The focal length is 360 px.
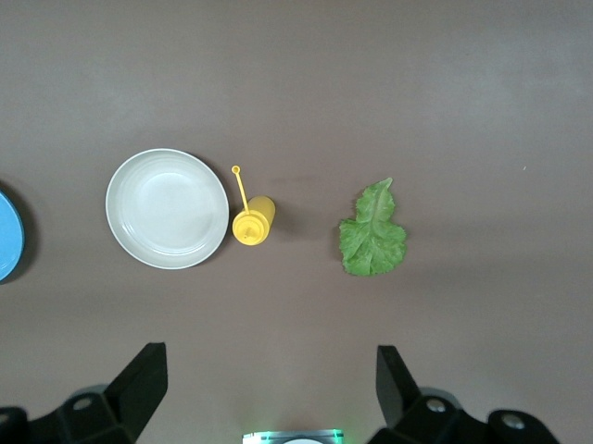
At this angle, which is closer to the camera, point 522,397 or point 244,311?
point 244,311

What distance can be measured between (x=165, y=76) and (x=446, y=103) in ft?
1.46

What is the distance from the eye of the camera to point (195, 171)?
1.895ft

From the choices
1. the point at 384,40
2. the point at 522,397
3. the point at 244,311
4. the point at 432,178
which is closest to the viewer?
the point at 384,40

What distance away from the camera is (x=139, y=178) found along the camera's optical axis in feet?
1.91

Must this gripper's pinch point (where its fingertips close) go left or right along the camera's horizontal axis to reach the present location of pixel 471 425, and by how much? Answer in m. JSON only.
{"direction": "right", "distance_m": 0.061}

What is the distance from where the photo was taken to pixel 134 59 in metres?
0.55

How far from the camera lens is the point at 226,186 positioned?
59.4 centimetres

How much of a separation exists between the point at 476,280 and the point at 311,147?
37.3 centimetres

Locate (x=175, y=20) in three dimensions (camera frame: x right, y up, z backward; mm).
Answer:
(-187, 308, -538)

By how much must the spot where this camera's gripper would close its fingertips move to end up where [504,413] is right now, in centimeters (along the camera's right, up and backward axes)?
(6.9, 0.6, 6.4)

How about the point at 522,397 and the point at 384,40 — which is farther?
the point at 522,397

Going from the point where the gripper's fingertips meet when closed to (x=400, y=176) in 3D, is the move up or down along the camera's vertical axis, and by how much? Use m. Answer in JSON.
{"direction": "up", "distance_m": 0.138}

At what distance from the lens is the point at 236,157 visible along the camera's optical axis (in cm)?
58.4

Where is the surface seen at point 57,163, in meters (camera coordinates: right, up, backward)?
(-0.397, 0.099, -0.585)

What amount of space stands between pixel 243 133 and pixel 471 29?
1.266 feet

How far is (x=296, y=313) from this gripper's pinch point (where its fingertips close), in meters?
0.49

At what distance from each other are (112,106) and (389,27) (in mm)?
449

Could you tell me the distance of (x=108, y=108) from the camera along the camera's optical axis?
566 mm

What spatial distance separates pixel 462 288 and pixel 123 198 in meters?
0.60

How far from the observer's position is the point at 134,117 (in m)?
0.57

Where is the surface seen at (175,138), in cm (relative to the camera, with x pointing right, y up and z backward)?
(-19.9, 13.8, -57.7)

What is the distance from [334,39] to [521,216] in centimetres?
42.7

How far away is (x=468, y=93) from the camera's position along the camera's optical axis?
1.847ft

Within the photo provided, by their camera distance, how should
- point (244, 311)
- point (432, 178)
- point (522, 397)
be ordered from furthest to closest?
point (522, 397) → point (244, 311) → point (432, 178)

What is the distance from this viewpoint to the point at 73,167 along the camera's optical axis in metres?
0.59
